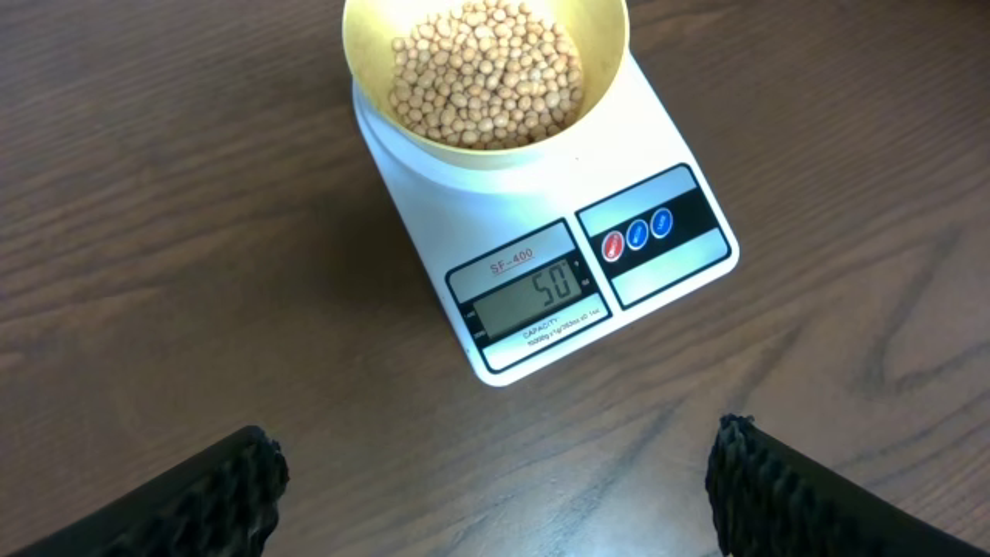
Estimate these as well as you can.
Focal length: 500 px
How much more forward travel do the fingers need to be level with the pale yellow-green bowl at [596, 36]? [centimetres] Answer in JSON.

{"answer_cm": 18.4}

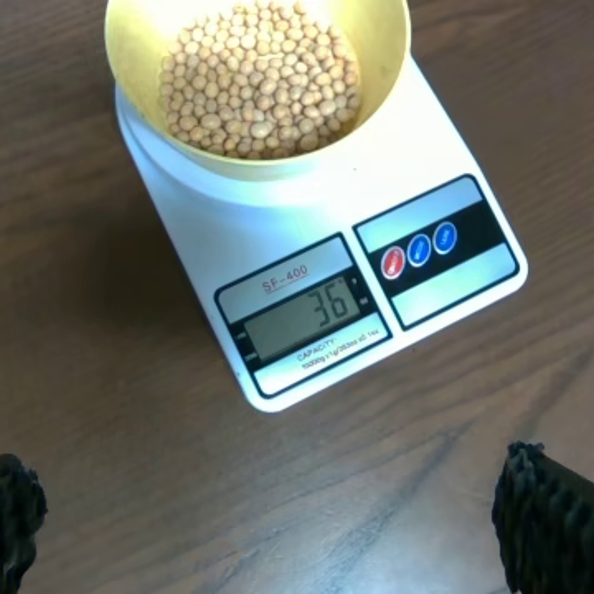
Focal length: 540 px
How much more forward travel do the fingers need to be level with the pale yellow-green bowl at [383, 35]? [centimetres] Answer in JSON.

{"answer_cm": 17.8}

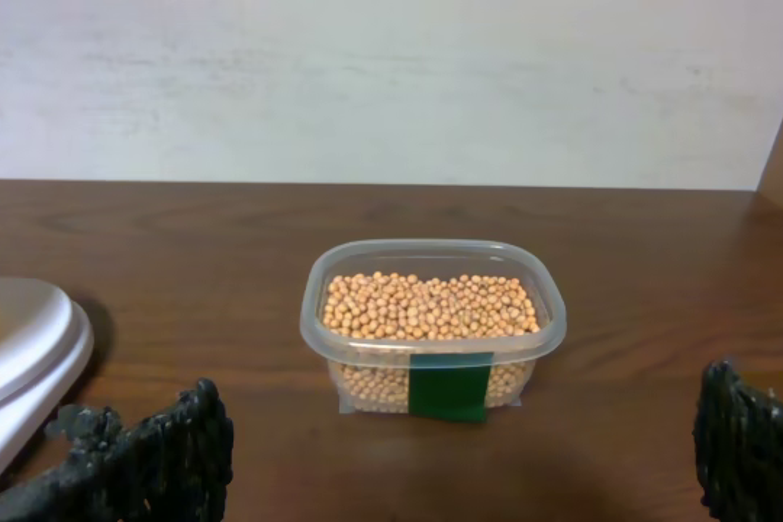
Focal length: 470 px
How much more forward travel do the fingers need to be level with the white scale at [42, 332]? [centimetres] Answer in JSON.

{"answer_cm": 17.0}

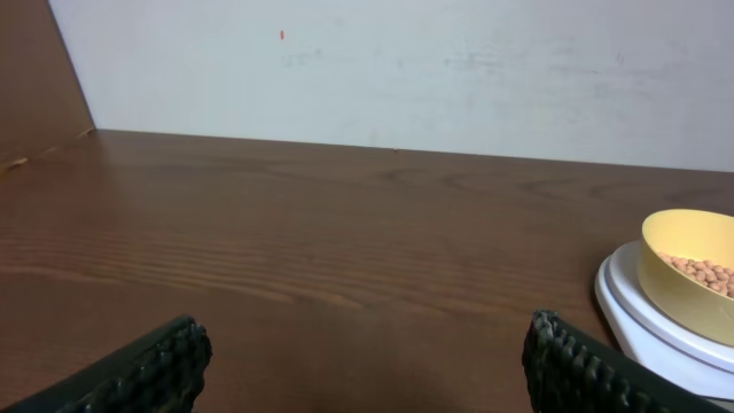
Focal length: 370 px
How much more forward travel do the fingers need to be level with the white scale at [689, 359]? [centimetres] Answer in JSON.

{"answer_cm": 11.5}

